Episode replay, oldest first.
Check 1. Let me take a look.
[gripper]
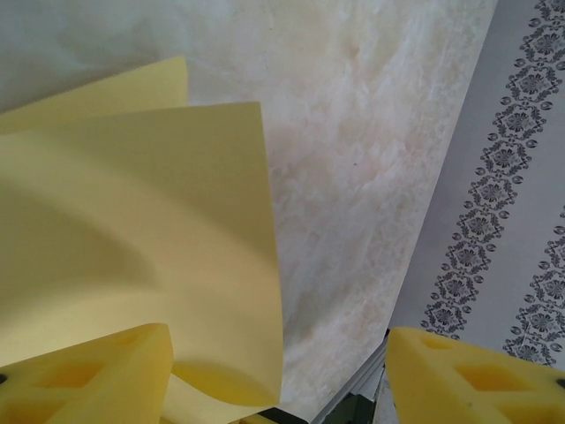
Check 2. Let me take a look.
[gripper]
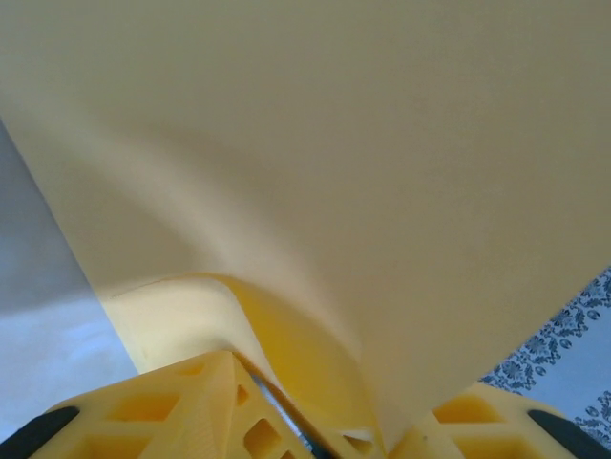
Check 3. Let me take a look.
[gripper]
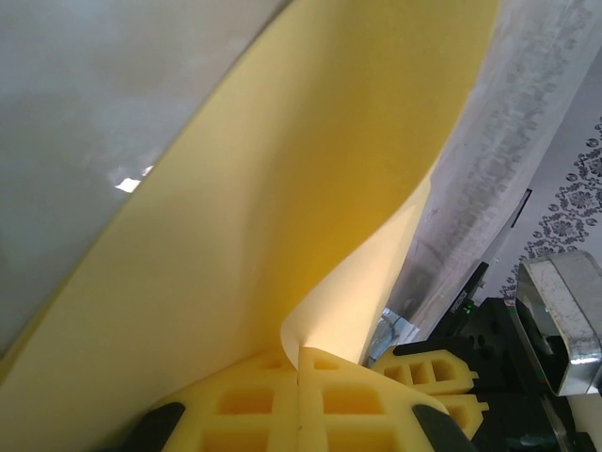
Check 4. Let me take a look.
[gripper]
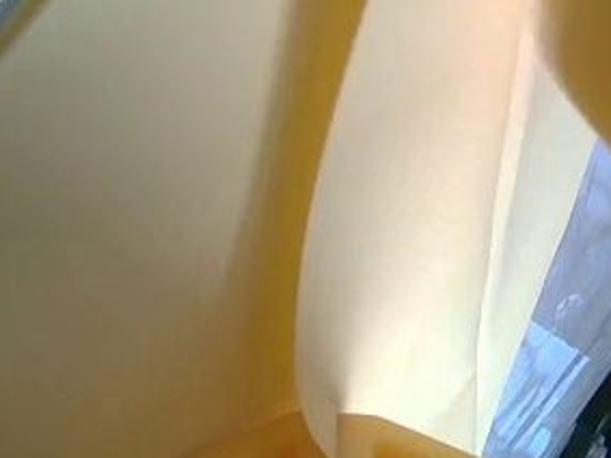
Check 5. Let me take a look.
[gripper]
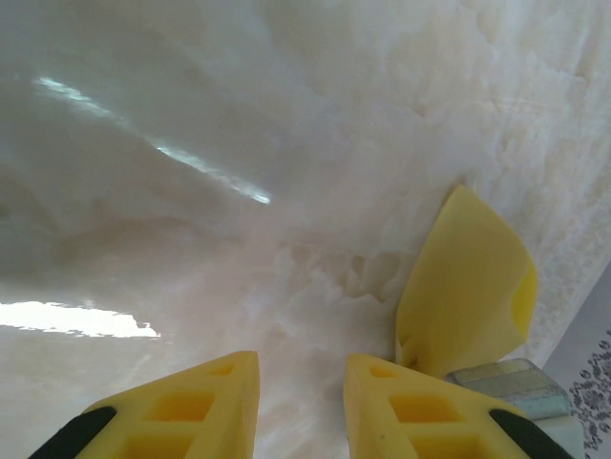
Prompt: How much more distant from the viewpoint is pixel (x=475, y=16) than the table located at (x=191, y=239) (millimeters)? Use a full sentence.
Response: From the camera, pixel (x=475, y=16) is more distant than the table located at (x=191, y=239) by 37 millimeters.

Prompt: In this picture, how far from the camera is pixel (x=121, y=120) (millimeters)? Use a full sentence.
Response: Along the camera's viewing axis, pixel (x=121, y=120) is 87 millimeters out.

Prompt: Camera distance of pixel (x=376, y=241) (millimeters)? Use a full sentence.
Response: The camera sees pixel (x=376, y=241) at a depth of 170 millimeters.

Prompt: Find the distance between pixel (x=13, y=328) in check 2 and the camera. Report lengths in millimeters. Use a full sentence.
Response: The distance between the lens and pixel (x=13, y=328) in check 2 is 87 millimeters.

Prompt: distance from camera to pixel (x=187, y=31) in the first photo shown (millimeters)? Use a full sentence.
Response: The scene depth at pixel (x=187, y=31) in the first photo shown is 113 millimeters.

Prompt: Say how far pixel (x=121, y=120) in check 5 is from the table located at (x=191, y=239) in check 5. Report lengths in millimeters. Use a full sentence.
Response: The 3D distance between pixel (x=121, y=120) in check 5 and the table located at (x=191, y=239) in check 5 comes to 39 millimeters.

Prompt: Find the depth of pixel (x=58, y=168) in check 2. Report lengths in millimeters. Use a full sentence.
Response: From the look of it, pixel (x=58, y=168) in check 2 is 73 millimeters from the camera.

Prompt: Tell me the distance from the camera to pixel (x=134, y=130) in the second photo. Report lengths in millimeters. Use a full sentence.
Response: From the lens, pixel (x=134, y=130) in the second photo is about 77 millimeters away.

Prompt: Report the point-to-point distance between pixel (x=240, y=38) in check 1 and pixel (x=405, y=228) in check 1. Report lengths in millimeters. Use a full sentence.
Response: The vector from pixel (x=240, y=38) in check 1 to pixel (x=405, y=228) in check 1 has a length of 384 millimeters.

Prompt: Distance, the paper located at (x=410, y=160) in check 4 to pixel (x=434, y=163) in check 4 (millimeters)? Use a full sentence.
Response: The vector from the paper located at (x=410, y=160) in check 4 to pixel (x=434, y=163) in check 4 has a length of 5 millimeters.

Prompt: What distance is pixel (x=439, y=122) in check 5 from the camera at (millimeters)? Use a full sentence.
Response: The z-distance from the camera to pixel (x=439, y=122) in check 5 is 163 millimeters.

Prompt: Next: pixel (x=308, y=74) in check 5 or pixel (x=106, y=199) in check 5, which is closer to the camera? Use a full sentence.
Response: From the camera's viewpoint, the closer of pixel (x=308, y=74) in check 5 and pixel (x=106, y=199) in check 5 is pixel (x=106, y=199) in check 5.

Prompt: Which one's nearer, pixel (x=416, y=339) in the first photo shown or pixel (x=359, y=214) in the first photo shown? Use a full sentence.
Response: Of pixel (x=416, y=339) in the first photo shown and pixel (x=359, y=214) in the first photo shown, nearest the camera position is pixel (x=416, y=339) in the first photo shown.

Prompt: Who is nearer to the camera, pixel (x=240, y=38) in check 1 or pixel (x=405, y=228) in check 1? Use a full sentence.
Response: Checking pixel (x=240, y=38) in check 1 against pixel (x=405, y=228) in check 1, the one with less depth is pixel (x=240, y=38) in check 1.

